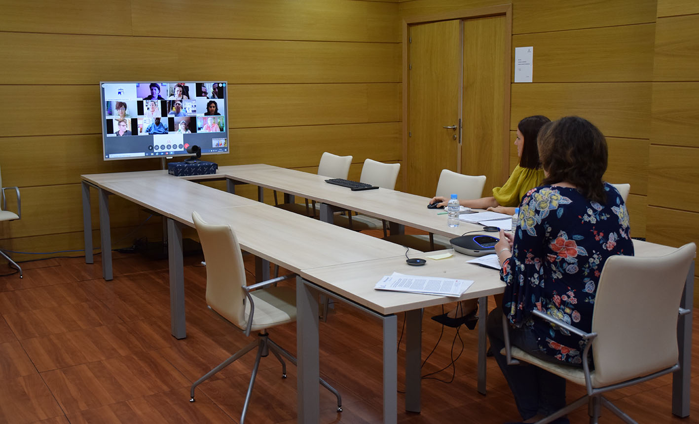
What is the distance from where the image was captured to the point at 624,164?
5.51 metres

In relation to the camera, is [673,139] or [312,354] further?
[673,139]

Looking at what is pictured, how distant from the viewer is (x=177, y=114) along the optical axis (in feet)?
20.1

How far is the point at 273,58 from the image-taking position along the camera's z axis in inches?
275

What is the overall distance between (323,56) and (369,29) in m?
0.67

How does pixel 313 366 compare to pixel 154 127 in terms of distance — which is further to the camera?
pixel 154 127

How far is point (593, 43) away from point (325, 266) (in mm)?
3784

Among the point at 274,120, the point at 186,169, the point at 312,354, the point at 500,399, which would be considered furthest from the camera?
the point at 274,120

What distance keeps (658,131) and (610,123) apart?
836 millimetres

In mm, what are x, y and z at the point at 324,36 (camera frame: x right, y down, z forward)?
(-257, -1832, 7281)

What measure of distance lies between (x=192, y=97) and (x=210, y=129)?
329mm

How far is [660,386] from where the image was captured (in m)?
3.47

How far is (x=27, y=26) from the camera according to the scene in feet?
19.0

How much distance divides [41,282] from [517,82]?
4.39m

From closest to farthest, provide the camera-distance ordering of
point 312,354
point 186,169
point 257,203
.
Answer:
point 312,354 < point 257,203 < point 186,169

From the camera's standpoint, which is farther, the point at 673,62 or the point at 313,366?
the point at 673,62

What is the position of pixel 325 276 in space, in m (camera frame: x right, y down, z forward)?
(-0.09, 0.25, 2.73)

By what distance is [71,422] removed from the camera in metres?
3.10

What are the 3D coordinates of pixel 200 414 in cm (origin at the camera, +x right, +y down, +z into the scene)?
(-68, 92, 319)

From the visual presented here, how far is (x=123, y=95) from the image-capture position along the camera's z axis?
19.2 ft

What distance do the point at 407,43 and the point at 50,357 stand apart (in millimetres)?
5125

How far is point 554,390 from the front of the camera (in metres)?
2.81

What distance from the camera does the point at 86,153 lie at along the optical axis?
20.3 feet
